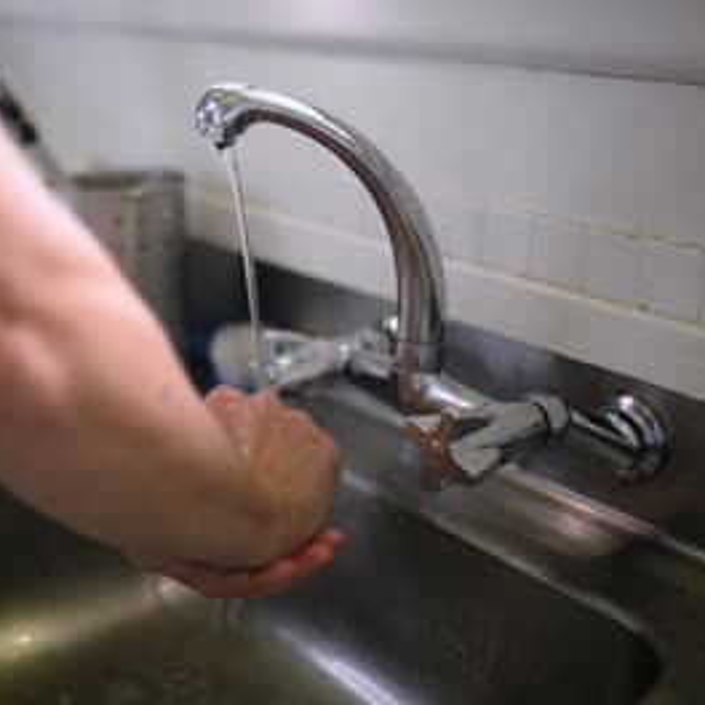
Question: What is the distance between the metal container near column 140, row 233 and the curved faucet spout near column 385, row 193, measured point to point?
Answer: The segment joining the metal container near column 140, row 233 and the curved faucet spout near column 385, row 193 has a length of 33.1 cm.

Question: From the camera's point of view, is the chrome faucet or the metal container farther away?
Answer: Between the metal container and the chrome faucet, the one lying at greater depth is the metal container.

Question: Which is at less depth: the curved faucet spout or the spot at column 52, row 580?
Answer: In this photo, of the curved faucet spout and the spot at column 52, row 580, the one closer to the camera is the curved faucet spout.

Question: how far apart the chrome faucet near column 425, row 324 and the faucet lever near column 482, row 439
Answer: The straight-line distance between the chrome faucet near column 425, row 324 and the faucet lever near column 482, row 439 is 7.6 cm.

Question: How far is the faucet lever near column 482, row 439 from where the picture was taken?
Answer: In this image, the depth of the faucet lever near column 482, row 439 is roughly 91.7 cm.

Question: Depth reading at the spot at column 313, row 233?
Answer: The distance between the lens and the spot at column 313, row 233 is 115.0 cm.

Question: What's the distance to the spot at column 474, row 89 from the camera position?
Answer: The depth of the spot at column 474, row 89 is 101.4 cm.

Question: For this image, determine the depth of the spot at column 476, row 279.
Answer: The z-distance from the camera to the spot at column 476, row 279 is 102.8 cm.

